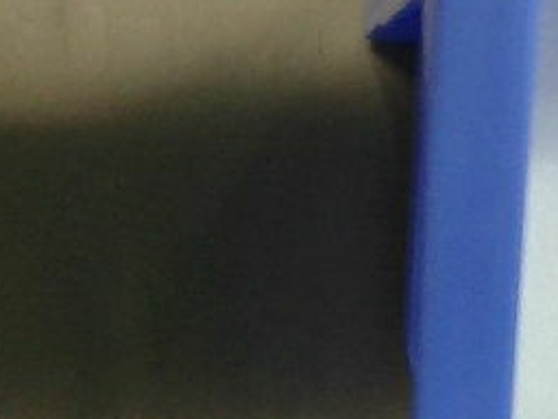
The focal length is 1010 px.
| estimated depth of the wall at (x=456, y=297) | 11.2 centimeters |
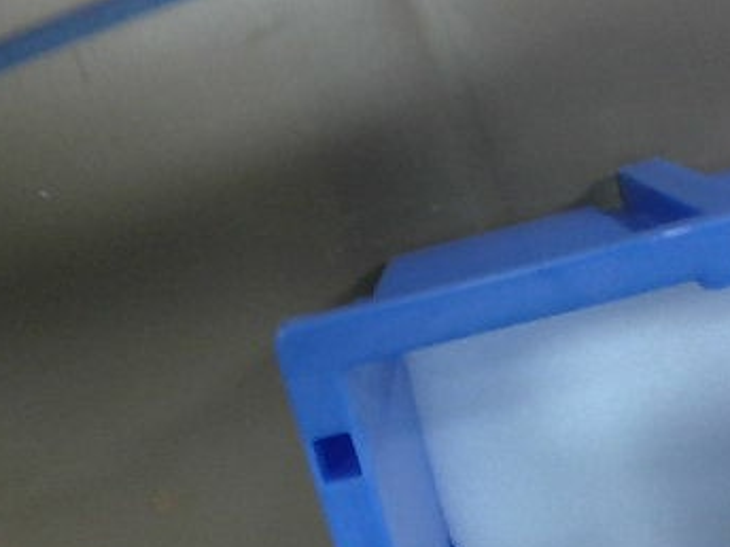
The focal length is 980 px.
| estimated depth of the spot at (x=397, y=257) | 34.0 centimeters |
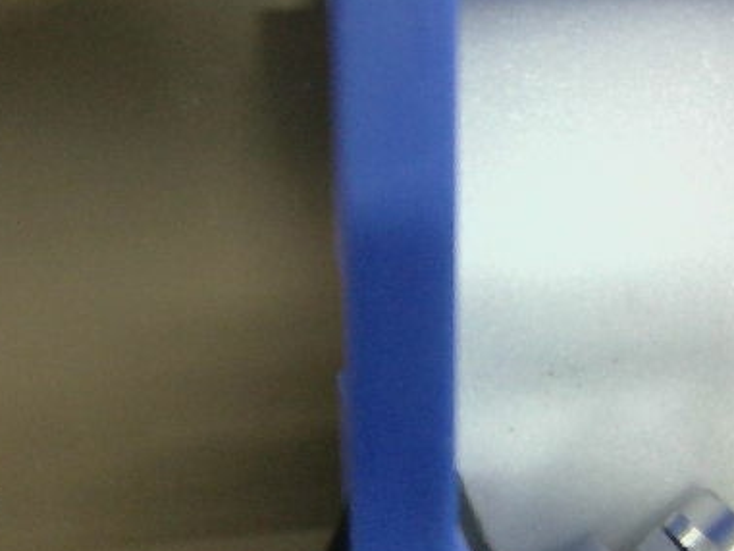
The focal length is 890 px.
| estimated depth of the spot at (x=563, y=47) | 22.2 centimeters |
